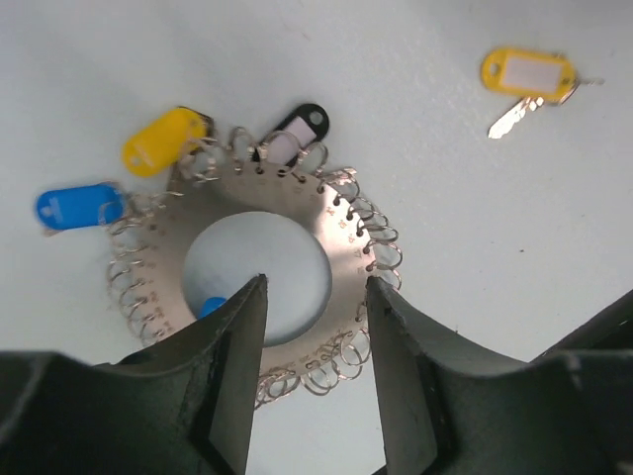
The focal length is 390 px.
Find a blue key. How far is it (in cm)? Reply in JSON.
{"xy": [93, 205], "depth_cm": 21.0}
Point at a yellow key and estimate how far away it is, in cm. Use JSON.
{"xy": [150, 150], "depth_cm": 20.5}
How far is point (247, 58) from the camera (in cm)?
19.8
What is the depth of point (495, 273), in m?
0.239
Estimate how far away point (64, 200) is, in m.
0.209
